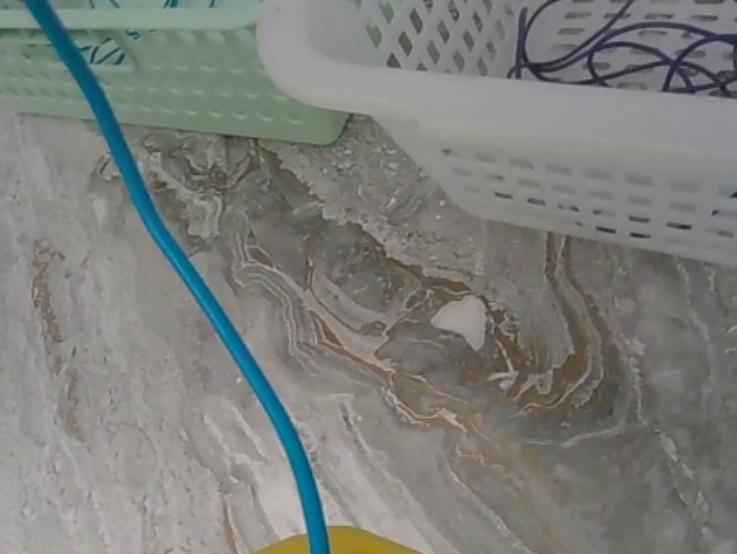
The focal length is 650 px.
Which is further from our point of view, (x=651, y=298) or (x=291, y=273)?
(x=291, y=273)

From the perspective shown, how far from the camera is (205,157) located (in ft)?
1.05

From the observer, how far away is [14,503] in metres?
0.25

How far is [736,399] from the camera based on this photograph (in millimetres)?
198

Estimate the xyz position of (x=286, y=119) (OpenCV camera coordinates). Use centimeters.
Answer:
(-3.6, -6.9, 28.7)

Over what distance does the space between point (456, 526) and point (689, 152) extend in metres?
0.13

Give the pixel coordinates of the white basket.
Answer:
(580, 169)

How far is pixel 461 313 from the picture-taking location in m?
0.24

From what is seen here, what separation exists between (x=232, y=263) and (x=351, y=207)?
5.7 centimetres

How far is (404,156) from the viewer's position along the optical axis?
11.23 inches

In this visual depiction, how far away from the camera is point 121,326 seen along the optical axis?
0.28m

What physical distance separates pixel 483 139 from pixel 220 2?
292 millimetres

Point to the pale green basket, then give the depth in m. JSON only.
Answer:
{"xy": [167, 86], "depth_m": 0.291}

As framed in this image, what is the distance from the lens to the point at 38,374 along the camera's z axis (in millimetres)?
280

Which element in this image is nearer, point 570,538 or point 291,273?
point 570,538

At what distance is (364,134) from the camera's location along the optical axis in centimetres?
29.8

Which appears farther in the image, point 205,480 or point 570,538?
point 205,480

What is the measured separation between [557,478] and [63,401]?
0.666ft

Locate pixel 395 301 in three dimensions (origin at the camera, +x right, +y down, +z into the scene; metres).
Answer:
(0.010, 0.010, 0.248)

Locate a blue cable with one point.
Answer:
[225, 333]
